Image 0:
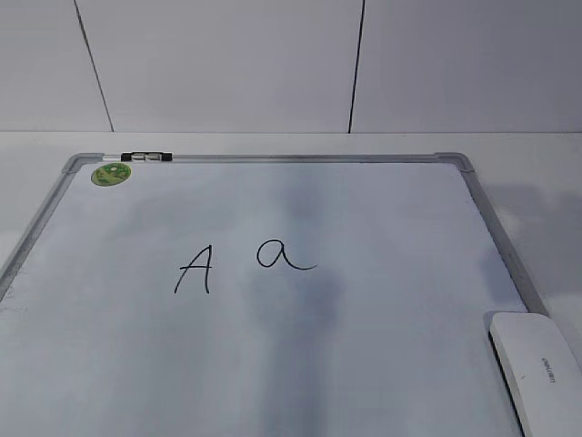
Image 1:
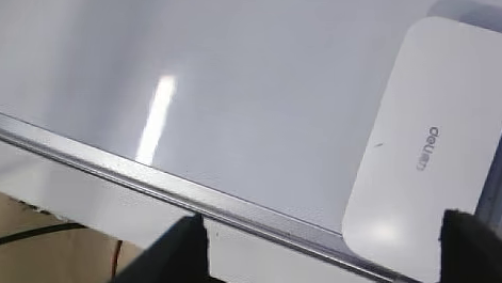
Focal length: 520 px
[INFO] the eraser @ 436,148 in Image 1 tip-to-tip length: 127 millimeters
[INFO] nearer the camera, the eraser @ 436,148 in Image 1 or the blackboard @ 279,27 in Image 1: the eraser
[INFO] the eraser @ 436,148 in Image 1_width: 59 millimeters
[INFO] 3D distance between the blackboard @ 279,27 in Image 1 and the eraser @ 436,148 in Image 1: 127 millimeters
